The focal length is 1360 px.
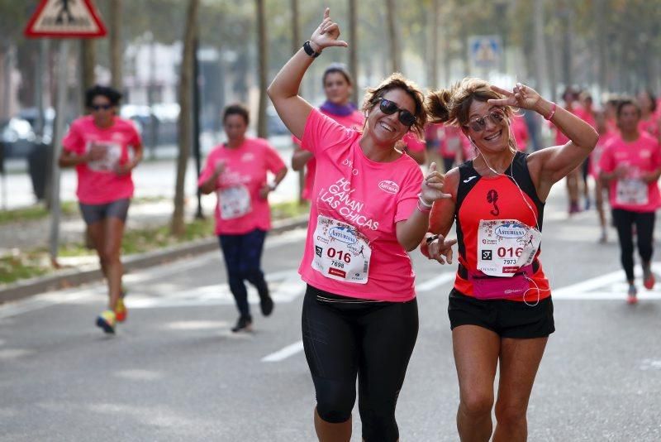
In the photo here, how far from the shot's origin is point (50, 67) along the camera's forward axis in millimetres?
46688

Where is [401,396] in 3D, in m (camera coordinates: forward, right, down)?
(8.12, 0.42, 1.05)

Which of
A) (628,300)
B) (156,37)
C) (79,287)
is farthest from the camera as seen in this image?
(156,37)

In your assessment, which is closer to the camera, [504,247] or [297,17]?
[504,247]

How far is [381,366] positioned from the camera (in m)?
5.48

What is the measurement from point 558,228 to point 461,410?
14179mm

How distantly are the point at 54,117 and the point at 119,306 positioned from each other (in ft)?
17.1

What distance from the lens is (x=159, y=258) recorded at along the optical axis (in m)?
16.6

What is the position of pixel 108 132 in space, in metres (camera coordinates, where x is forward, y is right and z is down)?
(11.55, -1.88, -0.75)

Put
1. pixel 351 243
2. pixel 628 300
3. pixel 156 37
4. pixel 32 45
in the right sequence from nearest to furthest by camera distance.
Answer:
pixel 351 243, pixel 628 300, pixel 32 45, pixel 156 37

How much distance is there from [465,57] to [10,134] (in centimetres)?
2932

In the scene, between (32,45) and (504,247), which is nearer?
(504,247)

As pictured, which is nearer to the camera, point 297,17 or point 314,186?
point 314,186

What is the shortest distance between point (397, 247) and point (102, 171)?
242 inches

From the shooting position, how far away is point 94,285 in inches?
572

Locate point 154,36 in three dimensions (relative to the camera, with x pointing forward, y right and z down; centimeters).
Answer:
(6184, -801, -835)

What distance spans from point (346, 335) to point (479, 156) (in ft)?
3.03

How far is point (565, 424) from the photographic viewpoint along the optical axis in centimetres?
730

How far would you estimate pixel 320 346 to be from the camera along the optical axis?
5.48 metres

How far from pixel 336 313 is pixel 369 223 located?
389 mm

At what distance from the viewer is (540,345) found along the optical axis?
5539mm

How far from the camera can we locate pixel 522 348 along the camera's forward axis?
5.49m

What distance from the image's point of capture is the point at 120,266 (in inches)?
444
